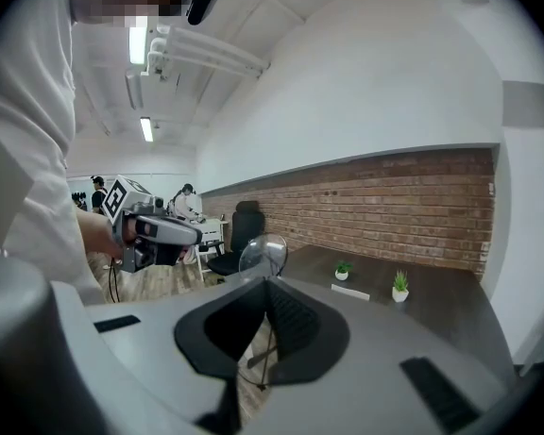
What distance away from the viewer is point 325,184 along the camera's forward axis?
43.51 inches

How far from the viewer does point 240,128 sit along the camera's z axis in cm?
182.6

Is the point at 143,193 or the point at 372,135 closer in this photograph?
the point at 143,193

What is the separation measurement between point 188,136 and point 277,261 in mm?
4967

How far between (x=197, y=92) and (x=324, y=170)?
2.706 m

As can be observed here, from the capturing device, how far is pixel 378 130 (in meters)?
0.627

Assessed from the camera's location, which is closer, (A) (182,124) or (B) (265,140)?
(B) (265,140)

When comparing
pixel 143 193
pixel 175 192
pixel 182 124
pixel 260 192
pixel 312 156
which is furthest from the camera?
pixel 175 192

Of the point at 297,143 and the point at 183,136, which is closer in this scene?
the point at 297,143

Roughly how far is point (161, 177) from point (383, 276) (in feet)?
18.054

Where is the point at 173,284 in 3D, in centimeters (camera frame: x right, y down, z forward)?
(-145.3, 102.8, 176.7)

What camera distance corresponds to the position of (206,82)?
64.64 inches

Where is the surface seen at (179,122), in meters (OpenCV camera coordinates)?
(-2.296, -2.354, 2.692)

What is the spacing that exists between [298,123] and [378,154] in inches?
27.14

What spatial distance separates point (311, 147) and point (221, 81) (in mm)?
2155

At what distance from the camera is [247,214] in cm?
186.3

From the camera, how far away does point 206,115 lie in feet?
8.670

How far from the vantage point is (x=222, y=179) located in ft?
8.122

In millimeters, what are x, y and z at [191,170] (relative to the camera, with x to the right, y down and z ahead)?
(-2844, -1638, 4399)

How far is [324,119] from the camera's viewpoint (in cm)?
87.4

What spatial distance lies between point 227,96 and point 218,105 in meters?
0.350

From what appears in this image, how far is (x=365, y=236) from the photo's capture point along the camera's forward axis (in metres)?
0.903

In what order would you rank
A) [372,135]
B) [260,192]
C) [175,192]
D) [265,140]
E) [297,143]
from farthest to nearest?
[175,192], [260,192], [265,140], [297,143], [372,135]
